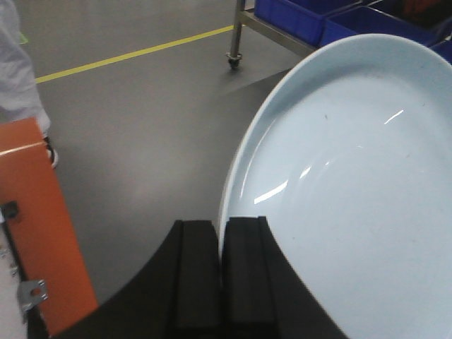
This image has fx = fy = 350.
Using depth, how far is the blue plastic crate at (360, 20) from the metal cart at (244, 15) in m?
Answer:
About 0.614m.
